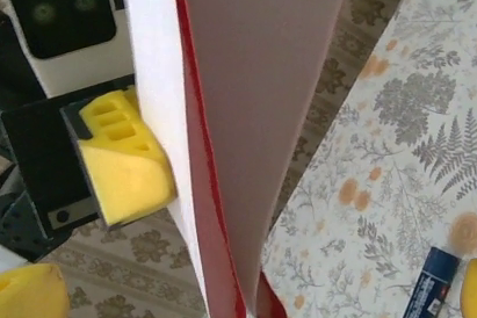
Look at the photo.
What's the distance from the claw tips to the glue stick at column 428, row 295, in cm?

37.5

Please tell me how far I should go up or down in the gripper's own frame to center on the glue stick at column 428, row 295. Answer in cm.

25.4 down

